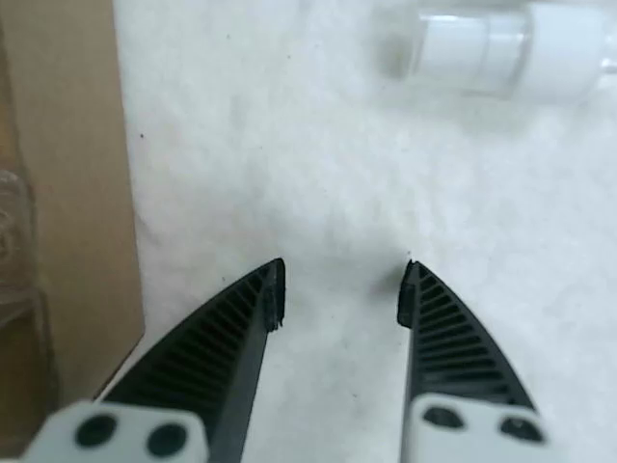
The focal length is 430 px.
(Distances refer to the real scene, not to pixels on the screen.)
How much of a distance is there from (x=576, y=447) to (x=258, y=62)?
0.15 meters

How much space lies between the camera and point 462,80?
3.98 inches

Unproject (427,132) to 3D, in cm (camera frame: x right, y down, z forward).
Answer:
(2.9, -2.7, 11.6)

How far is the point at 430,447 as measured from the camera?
6.7 centimetres

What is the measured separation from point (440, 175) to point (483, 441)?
7.0cm

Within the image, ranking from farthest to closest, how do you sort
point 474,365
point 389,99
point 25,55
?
point 389,99 → point 474,365 → point 25,55

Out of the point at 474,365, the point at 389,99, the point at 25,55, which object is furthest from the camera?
the point at 389,99

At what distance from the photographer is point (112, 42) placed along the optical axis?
0.11 meters

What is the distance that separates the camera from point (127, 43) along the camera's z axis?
0.363 feet

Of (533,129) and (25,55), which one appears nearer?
(25,55)

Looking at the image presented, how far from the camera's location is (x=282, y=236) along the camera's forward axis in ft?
0.40

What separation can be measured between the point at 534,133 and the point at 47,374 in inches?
4.85

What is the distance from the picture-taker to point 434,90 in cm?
11.4

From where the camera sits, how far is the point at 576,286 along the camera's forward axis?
12.5cm

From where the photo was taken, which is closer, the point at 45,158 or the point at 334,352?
the point at 45,158

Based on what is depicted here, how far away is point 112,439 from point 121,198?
6.0 cm

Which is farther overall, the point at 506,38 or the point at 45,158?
the point at 506,38

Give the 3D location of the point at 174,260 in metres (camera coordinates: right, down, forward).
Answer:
(-0.040, 0.008, 0.122)

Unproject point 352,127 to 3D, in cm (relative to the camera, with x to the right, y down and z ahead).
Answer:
(0.9, -2.8, 11.6)

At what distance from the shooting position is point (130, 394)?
81mm

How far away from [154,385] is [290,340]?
0.05m

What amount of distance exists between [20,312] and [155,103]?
0.219 ft

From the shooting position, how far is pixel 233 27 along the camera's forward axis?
111 mm
